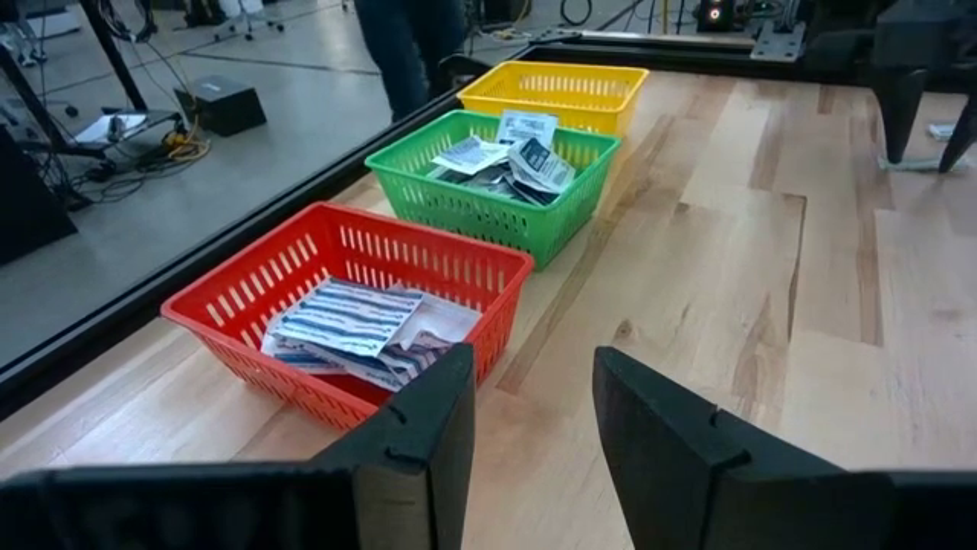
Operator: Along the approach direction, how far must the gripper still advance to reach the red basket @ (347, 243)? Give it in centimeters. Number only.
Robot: 20
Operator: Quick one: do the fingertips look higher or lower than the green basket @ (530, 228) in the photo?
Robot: lower
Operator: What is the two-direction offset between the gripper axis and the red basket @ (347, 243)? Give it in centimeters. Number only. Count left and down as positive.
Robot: (+10, +3)
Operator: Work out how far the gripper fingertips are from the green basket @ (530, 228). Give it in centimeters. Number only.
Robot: 21
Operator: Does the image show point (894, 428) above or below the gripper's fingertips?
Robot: below
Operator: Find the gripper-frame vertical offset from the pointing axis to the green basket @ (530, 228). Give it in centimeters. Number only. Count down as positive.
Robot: +2
